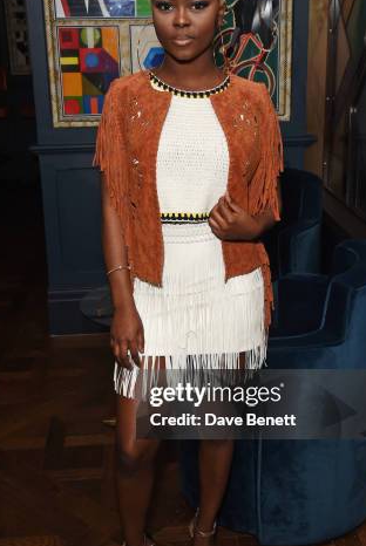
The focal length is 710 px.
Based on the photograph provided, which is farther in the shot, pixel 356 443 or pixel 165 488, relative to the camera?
pixel 165 488

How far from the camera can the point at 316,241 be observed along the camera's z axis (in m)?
2.80

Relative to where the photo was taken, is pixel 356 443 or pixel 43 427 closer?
pixel 356 443

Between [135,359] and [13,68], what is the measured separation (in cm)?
734

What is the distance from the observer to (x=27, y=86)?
8275mm

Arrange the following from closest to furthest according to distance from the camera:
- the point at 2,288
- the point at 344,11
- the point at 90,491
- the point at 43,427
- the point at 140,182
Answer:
the point at 140,182 → the point at 90,491 → the point at 43,427 → the point at 344,11 → the point at 2,288

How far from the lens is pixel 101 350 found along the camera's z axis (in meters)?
3.62

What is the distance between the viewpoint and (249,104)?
158 centimetres

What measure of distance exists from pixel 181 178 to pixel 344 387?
2.51ft

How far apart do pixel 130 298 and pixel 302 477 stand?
0.77 m

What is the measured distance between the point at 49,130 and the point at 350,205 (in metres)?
1.57

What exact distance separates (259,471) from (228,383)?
383 mm

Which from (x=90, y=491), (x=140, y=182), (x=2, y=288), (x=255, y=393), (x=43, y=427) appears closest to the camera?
(x=140, y=182)

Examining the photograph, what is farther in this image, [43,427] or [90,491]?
[43,427]

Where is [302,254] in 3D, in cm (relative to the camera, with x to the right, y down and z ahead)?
(46, -7, 274)

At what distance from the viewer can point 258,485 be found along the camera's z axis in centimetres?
198

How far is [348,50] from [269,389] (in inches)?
101

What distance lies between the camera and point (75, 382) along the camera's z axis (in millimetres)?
3240

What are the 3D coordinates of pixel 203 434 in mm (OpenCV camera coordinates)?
(51, 404, 1780)

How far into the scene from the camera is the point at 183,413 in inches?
69.6

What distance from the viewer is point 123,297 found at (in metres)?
1.58

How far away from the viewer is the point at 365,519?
2160mm

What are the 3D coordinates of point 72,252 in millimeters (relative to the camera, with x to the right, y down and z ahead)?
(-585, -108, 3772)
